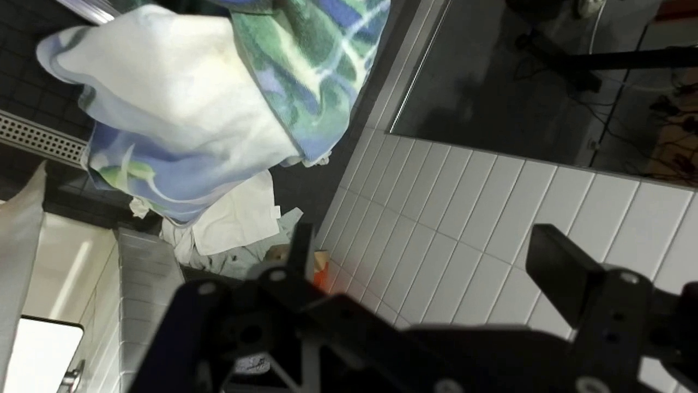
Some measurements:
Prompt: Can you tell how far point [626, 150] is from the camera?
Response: 209.0 centimetres.

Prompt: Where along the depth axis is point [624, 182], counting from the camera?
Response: 70.0 centimetres.

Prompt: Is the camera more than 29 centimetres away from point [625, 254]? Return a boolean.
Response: True

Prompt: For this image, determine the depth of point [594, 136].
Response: 216.0 centimetres.

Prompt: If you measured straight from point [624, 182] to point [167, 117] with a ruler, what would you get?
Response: 73.3 centimetres.

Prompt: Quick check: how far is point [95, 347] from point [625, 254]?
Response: 94.1 centimetres.

